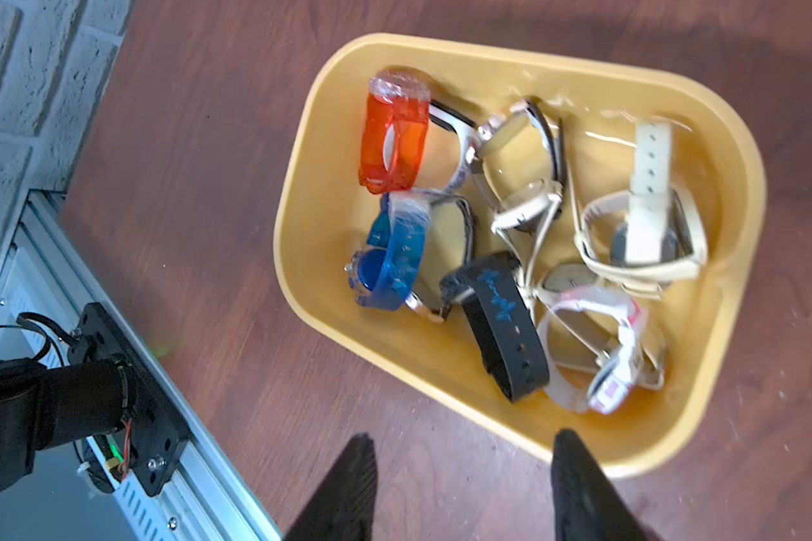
Between the storage box located at (597, 96) and the watch located at (482, 288), the distance is 4.1 inches.
The real-world length of the storage box comes to approximately 9.7 inches.
The watch located at (482, 288) lies at roughly 8.2 inches from the camera.
